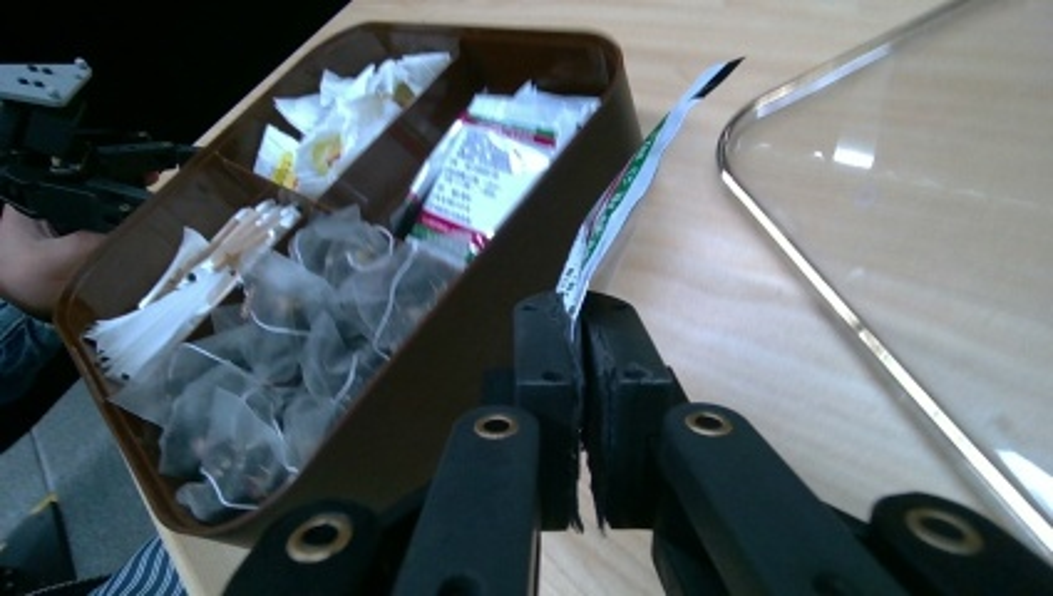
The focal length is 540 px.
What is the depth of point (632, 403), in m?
0.08
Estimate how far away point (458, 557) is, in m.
0.05
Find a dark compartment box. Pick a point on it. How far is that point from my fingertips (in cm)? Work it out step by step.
Where the fingertips would meet: pixel (568, 339), depth ≈ 11.2 cm
Dark compartment box: pixel (371, 465), depth ≈ 18.3 cm
Ahead = object depth - fingertip depth = 18.3 - 11.2 = 7.1 cm
Right of the fingertips ≈ -6.1 cm
Down from the fingertips ≈ 4.8 cm
Straight-line distance = √(ahead² + right² + down²) = √(7.1² + (-6.1)² + 4.8²) = 10.5 cm
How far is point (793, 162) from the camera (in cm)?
23.7
